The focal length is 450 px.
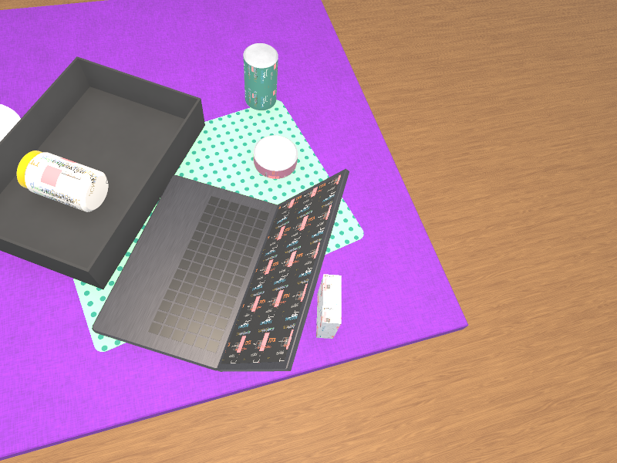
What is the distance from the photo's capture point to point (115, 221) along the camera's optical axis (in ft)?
2.602

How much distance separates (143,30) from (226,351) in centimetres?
76.8

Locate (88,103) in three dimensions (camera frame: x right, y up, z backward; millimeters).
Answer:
(-444, 257, -910)

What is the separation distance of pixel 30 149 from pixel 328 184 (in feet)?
1.851

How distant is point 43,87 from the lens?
924 mm

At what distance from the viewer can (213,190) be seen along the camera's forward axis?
0.831m

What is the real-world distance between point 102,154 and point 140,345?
38.4 centimetres

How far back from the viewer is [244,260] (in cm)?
77.1

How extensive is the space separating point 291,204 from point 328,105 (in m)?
0.307

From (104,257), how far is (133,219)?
0.274ft

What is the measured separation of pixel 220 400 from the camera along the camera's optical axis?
1.498 meters

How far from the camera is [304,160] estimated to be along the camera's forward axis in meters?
0.898

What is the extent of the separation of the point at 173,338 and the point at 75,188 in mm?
294

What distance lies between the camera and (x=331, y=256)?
0.806 metres

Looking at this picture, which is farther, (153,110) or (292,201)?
(153,110)

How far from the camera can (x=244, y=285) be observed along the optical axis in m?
0.750

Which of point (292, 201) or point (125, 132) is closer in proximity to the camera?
point (292, 201)

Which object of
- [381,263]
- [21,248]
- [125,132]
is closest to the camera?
[21,248]

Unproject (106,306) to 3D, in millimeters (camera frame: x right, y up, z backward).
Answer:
(-319, -119, -713)

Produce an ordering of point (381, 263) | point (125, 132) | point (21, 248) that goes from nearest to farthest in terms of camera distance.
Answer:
point (21, 248) → point (381, 263) → point (125, 132)

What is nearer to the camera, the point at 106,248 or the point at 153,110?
the point at 106,248

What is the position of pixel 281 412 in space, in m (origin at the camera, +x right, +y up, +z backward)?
(-0.088, -0.601, -1.498)

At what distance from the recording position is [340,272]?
79.3 cm
